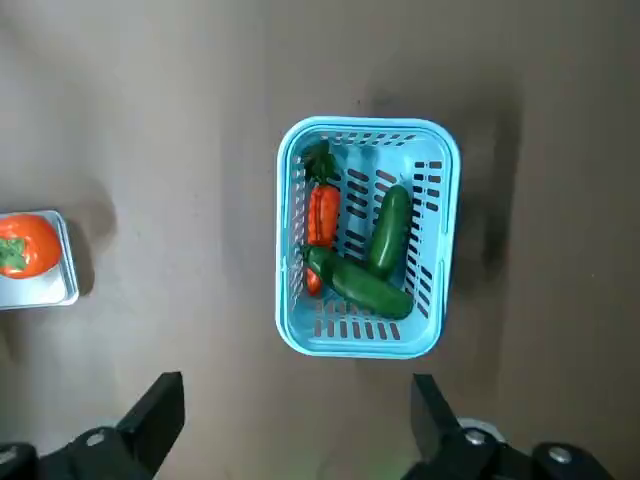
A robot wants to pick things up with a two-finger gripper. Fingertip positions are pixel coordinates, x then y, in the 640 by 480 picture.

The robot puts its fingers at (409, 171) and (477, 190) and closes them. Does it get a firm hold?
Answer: No

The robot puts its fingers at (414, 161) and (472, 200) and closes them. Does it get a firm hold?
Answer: No

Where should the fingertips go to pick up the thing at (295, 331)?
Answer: [[274, 241], [344, 234]]

